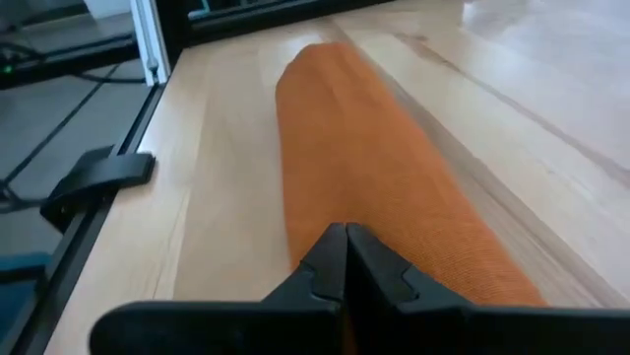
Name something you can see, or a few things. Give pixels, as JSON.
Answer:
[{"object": "black clamp", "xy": [98, 177]}]

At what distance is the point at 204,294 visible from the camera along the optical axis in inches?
4.05

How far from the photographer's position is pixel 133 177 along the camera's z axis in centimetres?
15.1

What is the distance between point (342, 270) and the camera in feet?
0.236

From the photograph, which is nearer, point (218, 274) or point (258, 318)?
point (258, 318)

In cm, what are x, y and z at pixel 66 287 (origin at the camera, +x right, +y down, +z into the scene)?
(-8.7, 3.8, 11.1)

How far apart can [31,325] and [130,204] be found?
0.055m

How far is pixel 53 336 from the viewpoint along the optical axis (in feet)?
0.324

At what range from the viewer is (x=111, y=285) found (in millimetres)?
110

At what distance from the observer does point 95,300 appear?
106 mm

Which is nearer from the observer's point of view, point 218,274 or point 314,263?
point 314,263

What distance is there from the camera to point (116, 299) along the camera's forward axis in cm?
10.5

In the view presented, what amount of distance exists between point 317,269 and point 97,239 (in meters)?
0.105

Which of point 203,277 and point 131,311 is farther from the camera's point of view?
point 203,277

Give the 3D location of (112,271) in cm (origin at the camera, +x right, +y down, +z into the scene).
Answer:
(-7.3, 3.3, 11.4)

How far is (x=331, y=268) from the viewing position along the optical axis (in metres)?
0.072

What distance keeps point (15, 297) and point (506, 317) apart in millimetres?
151

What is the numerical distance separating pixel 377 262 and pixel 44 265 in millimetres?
126
